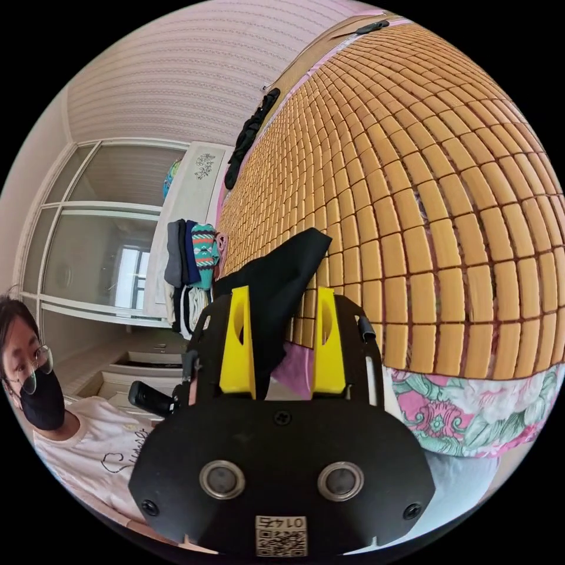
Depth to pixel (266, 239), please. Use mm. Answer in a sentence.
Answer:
The camera depth at pixel (266, 239) is 409mm.
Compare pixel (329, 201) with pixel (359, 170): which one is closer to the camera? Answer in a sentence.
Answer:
Comparing how far pixel (329, 201) and pixel (359, 170) are from the camera, the nearer is pixel (359, 170).
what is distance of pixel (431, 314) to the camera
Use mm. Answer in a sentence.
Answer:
The z-distance from the camera to pixel (431, 314) is 105mm.
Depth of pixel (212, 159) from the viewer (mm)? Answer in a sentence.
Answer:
From the lens, pixel (212, 159) is about 1442mm away.
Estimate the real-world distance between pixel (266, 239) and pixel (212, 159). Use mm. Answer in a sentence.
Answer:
The straight-line distance between pixel (266, 239) and pixel (212, 159) is 1868mm.
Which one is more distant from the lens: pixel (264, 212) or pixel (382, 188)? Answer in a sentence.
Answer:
Depth comparison of pixel (264, 212) and pixel (382, 188): the farther is pixel (264, 212).
